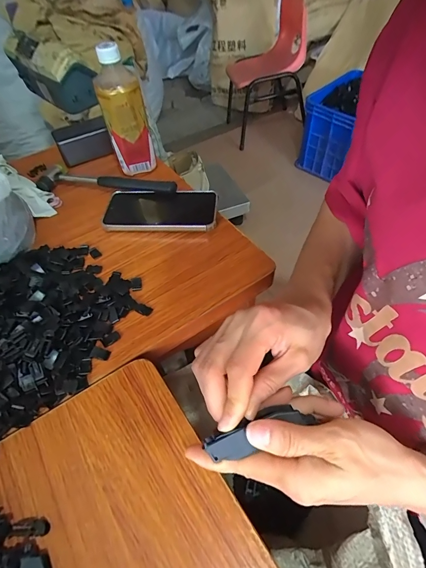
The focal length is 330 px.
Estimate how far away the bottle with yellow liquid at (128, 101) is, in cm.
53.0
